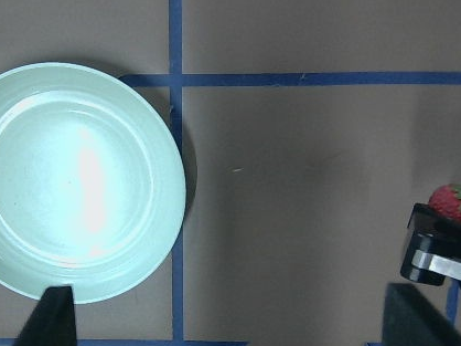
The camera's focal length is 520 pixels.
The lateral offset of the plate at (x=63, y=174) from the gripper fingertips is 12.2 cm left.
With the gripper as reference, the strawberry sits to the right.
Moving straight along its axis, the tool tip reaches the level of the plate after 26.4 cm.
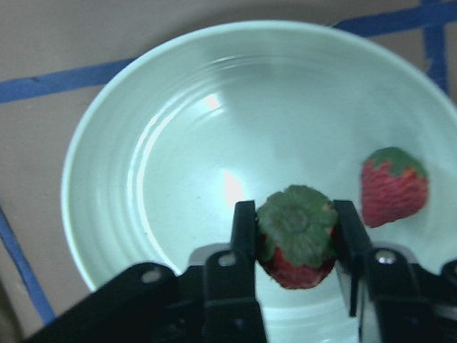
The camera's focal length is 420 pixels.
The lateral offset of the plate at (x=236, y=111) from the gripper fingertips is 2.6 cm left.
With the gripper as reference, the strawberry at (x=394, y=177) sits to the right.
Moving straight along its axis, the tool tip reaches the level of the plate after 4.6 cm.
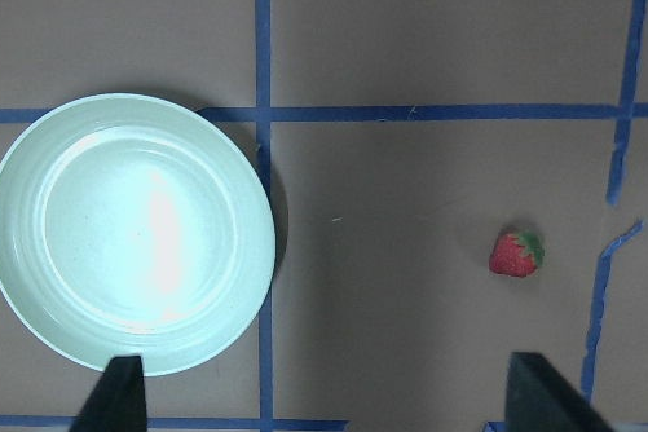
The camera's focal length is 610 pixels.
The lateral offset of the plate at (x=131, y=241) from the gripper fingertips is 12.3 cm left.
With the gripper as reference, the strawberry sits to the right.
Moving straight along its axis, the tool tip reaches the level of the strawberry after 23.6 cm.
